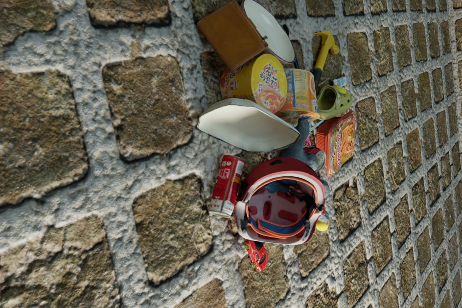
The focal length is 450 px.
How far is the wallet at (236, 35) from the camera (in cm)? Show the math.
Edge pixels: (215, 10), (249, 60)
Physical size: about 13.1 cm
Apparent size = sqrt((249 - 215)^2 + (60 - 10)^2) = 60 px
Distance = focal length * physical size / apparent size = 450 * 13.1 / 60 = 98.2 cm
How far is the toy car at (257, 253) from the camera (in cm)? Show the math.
Edge pixels: (247, 239), (261, 271)
Physical size: about 8.6 cm
Apparent size = sqrt((261 - 247)^2 + (271 - 239)^2) = 35 px
Distance = focal length * physical size / apparent size = 450 * 8.6 / 35 = 110.6 cm
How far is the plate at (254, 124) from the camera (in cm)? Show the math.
Edge pixels: (208, 107), (291, 145)
Physical size: about 20.4 cm
Apparent size = sqrt((291 - 208)^2 + (145 - 107)^2) = 91 px
Distance = focal length * physical size / apparent size = 450 * 20.4 / 91 = 100.9 cm
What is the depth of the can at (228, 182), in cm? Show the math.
Edge pixels: (233, 155), (217, 215)
Physical size: about 14.0 cm
Apparent size = sqrt((233 - 217)^2 + (215 - 155)^2) = 62 px
Distance = focal length * physical size / apparent size = 450 * 14.0 / 62 = 101.6 cm
